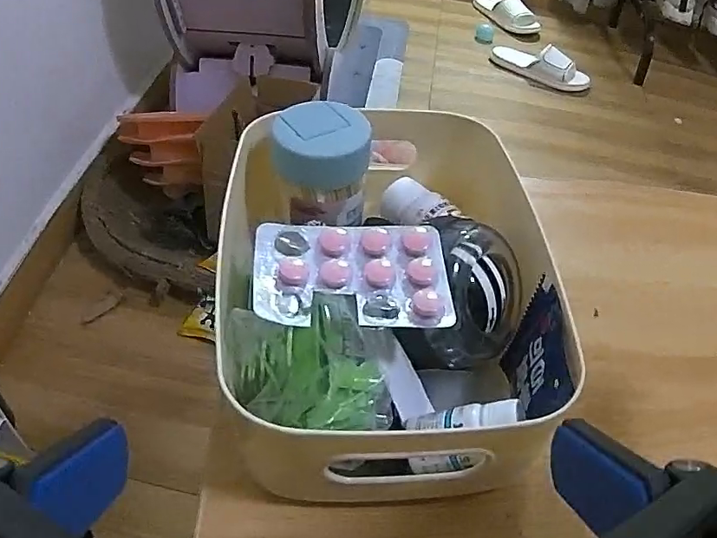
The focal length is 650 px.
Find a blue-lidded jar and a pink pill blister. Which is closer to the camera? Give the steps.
Blue-lidded jar: at (322, 142), depth ≈ 30.3 cm
Pink pill blister: at (390, 272), depth ≈ 25.8 cm
Depths: 25.8 < 30.3
Closer: pink pill blister
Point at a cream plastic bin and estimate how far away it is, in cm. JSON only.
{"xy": [462, 161], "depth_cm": 35.2}
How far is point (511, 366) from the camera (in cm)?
28.6
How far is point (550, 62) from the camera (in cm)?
152.2
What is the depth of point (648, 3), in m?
1.594
